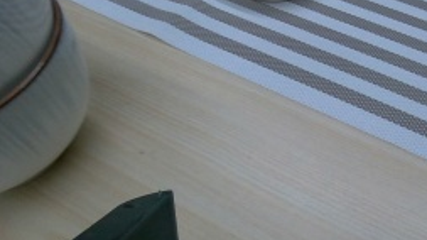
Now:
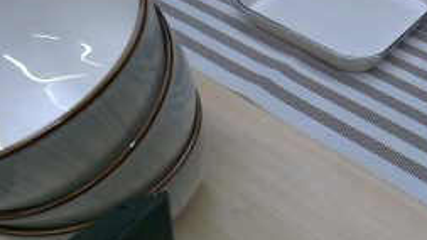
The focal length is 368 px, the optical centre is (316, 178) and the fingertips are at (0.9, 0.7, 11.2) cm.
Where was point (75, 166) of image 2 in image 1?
out of view
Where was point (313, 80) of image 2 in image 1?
[229, 13]
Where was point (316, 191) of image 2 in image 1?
[231, 125]
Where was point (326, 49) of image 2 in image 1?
out of view
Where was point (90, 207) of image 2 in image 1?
out of view
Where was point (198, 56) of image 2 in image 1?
out of view
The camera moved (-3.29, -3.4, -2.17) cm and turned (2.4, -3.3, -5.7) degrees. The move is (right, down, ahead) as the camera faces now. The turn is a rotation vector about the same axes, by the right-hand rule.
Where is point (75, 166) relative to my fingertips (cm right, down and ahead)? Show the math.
Match in image 1: out of view, so can't triangulate
Depth by eye ≈ 12.3 cm
Right of the camera = (x − centre x) × depth ÷ focal length = (75 − 316) × 12.3 ÷ 368 = -8.1 cm
Down from the camera = (y − centre y) × depth ÷ focal length = (166 − 178) × 12.3 ÷ 368 = -0.4 cm
From the fingertips = (right, down, depth) − fingertips = (-8.1, -0.4, 12.3) − (0.9, 0.7, 11.2) = (-9.0, -1.1, 1.1) cm
Between the fingers? no
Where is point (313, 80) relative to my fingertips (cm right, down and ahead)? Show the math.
Match in image 1: (229, 13)
Lens distortion: small
Without the rotation = (229, 13) rotated by (-2.4, 3.3, 5.7) degrees = (268, 26)
Parallax in y = 26 − 80 = -54 px
Pixels from centre = 26 − 178 = -152 px
Depth = (focal length × move down − pixels from centre × move ahead) ÷ parallax = (368 × (-3.4) − (-152) × (-2.17)) ÷ (-54) = (-1251.2 − 329.84) ÷ (-54) = -1581.04 ÷ (-54) = 29.3 cm
Right of the camera = (x − centre x) × depth ÷ focal length = (313 − 316) × 29.3 ÷ 368 = -0.2 cm
Down from the camera = (y − centre y) × depth ÷ focal length = (80 − 178) × 29.3 ÷ 368 = -7.8 cm
From the fingertips = (right, down, depth) − fingertips = (-0.2, -7.8, 29.3) − (0.9, 0.7, 11.2) = (-1.1, -8.5, 18.1) cm
Between the fingers? no
